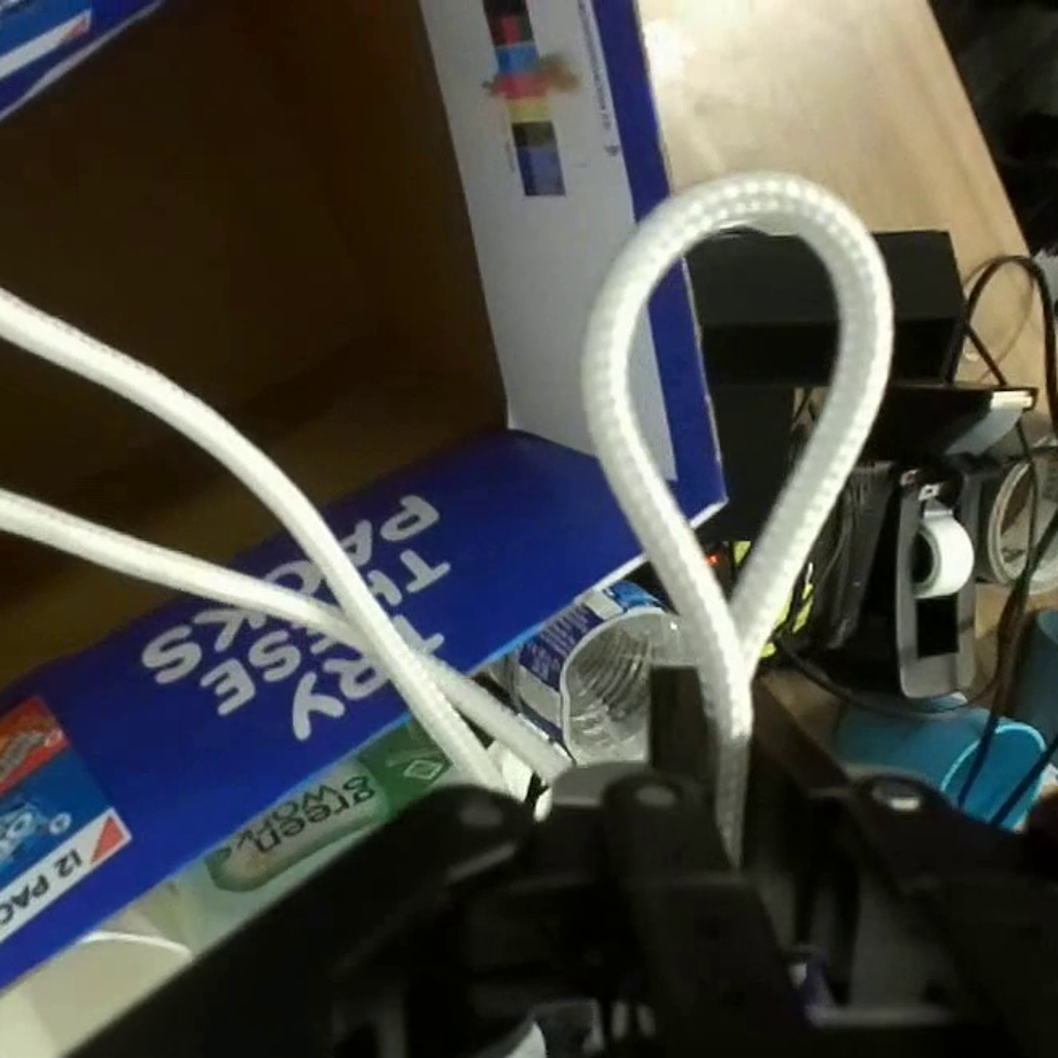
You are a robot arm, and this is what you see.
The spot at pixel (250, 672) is 17.0 cm above the work surface.
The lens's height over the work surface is 41.9 cm.
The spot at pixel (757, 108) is 0.0 cm above the work surface.
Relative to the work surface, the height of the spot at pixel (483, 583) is 19.2 cm.
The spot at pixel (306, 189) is 0.0 cm above the work surface.
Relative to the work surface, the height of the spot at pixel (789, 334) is 9.6 cm.
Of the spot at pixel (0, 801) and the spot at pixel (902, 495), the spot at pixel (902, 495) is lower.
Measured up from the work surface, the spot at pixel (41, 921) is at 19.9 cm.
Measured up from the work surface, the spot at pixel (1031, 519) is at 4.0 cm.
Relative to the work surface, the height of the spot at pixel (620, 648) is 10.3 cm.
